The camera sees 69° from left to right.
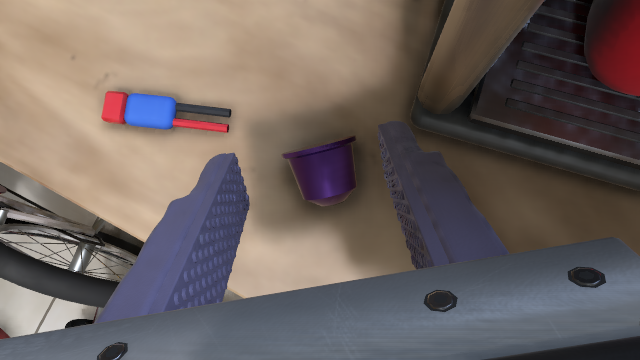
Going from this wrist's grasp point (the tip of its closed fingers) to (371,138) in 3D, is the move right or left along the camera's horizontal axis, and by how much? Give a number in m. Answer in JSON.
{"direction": "right", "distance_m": 0.029}

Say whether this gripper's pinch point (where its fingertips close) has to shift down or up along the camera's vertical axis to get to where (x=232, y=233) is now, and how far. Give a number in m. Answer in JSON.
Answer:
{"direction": "down", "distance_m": 0.024}

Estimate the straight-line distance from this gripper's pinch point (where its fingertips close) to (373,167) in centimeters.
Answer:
5.3

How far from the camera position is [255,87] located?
0.240 metres

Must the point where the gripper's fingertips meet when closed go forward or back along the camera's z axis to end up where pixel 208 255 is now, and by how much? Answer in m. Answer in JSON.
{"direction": "back", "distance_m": 0.057}

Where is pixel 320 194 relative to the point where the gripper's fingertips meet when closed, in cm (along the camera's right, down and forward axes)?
(0.4, 1.2, 2.0)

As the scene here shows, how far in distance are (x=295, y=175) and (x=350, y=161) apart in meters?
0.026

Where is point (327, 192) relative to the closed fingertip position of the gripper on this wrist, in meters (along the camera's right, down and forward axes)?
(0.007, 0.011, 0.019)

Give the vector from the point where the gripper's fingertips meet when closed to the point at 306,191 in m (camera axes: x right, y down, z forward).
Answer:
(-0.003, 0.011, 0.024)

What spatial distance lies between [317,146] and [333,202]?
0.028 metres

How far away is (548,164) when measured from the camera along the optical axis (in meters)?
0.215

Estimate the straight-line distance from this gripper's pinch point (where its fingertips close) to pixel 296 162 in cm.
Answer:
2.2

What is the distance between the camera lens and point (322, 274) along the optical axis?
22.7 cm

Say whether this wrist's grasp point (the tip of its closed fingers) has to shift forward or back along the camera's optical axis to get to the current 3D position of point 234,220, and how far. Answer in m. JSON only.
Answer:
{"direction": "back", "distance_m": 0.023}

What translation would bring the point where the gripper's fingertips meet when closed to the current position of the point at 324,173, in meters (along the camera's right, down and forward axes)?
(0.005, 0.003, 0.017)

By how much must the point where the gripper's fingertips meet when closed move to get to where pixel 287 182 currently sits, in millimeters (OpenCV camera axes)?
(-13, 7, 47)

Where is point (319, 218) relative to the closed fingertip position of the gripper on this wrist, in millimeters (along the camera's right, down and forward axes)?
(3, 25, 44)

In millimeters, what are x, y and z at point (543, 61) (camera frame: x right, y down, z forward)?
(98, -52, 204)

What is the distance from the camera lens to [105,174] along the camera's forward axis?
0.242m

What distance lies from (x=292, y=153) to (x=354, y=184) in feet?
0.106
